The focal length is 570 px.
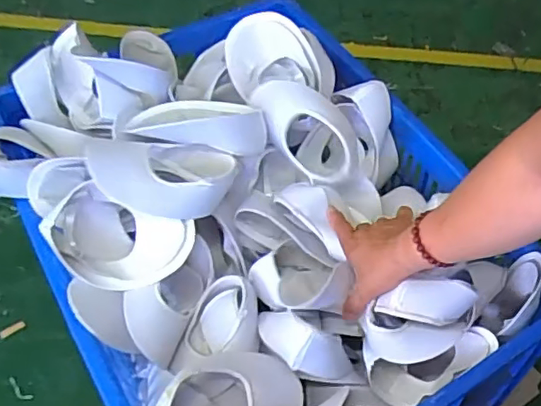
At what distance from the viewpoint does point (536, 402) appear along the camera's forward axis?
34.63 inches

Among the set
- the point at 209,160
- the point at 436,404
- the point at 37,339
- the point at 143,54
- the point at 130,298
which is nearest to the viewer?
the point at 436,404

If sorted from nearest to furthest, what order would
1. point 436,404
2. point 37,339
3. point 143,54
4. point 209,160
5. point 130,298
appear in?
point 436,404 < point 130,298 < point 209,160 < point 143,54 < point 37,339

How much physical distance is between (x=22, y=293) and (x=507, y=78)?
119.5cm

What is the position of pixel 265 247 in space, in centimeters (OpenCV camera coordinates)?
(-0.3, 5.6, 72.3)

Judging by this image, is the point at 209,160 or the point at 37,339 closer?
the point at 209,160

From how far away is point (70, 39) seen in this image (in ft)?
2.567

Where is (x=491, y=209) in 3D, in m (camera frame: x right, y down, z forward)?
(0.170, 0.004, 0.416)

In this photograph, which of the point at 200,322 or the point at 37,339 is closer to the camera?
the point at 200,322

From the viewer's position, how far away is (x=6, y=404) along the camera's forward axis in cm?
97.2

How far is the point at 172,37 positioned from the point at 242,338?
481 millimetres

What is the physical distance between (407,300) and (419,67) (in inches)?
40.31

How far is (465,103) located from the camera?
4.252 feet

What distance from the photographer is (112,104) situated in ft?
2.417

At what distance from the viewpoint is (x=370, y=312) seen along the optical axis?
0.587 m

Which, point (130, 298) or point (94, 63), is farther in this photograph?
point (94, 63)

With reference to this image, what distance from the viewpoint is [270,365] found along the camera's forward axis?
606 mm

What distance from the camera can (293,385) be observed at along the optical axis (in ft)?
1.955

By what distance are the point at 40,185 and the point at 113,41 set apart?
3.122ft

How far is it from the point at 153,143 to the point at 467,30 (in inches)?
45.90

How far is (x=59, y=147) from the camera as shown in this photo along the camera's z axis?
29.40 inches

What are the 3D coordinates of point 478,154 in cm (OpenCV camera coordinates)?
(48.2, -11.3, 126.8)
